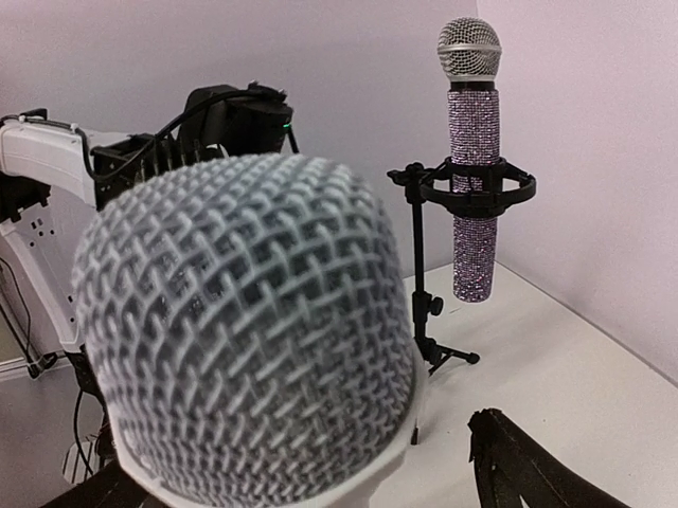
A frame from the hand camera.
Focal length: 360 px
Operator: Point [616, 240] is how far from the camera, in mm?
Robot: 467 mm.
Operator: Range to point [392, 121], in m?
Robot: 0.640 m.
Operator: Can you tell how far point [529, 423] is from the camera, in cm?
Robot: 38.8 cm.
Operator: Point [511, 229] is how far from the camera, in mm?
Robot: 725 mm.
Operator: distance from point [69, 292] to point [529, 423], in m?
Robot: 0.608 m.
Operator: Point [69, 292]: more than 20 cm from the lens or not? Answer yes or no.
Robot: Yes.
